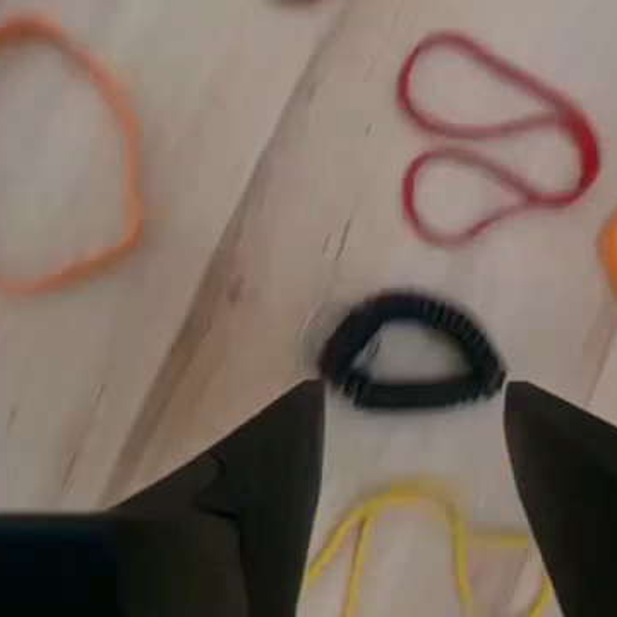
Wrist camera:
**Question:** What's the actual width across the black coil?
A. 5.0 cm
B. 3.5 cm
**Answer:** B. 3.5 cm

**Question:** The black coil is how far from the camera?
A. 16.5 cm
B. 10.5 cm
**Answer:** A. 16.5 cm

